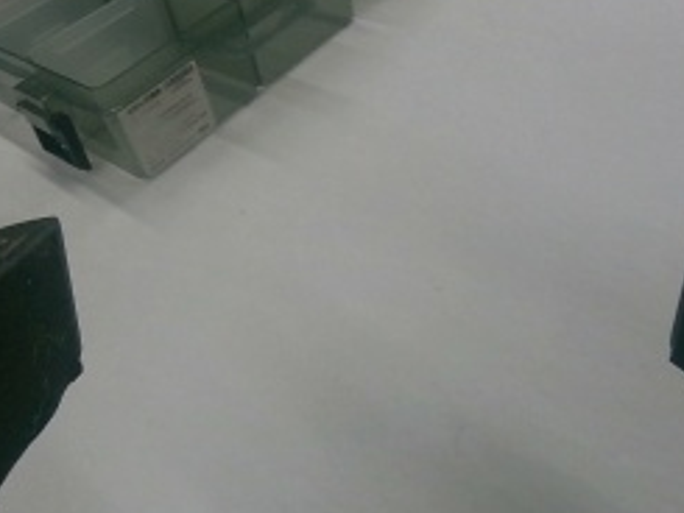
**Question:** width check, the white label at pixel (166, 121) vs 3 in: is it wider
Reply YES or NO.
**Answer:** NO

